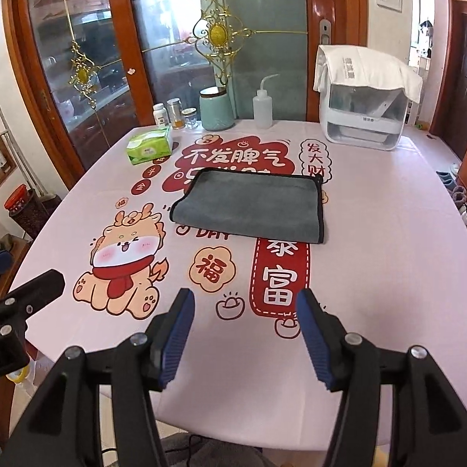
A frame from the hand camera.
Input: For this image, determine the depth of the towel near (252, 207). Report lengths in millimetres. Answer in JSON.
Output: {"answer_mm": 462}
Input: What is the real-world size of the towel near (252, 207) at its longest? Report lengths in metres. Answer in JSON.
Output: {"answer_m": 0.30}
